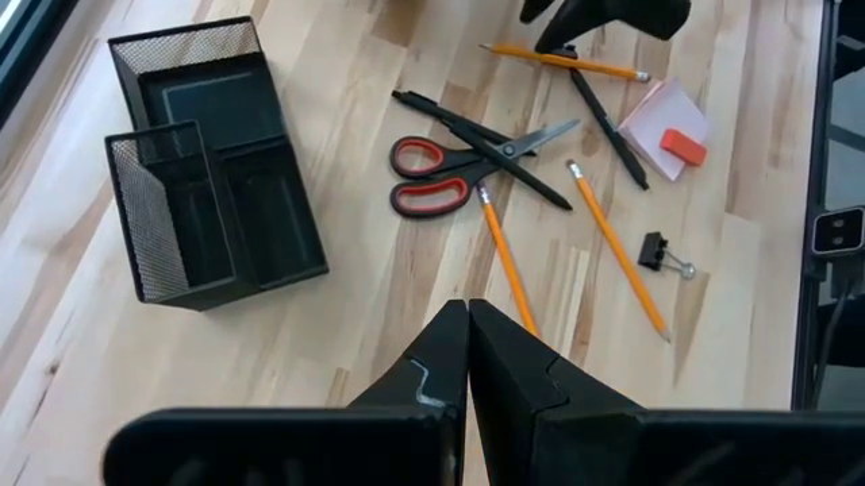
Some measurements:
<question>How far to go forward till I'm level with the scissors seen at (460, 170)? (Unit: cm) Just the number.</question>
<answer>29.9</answer>
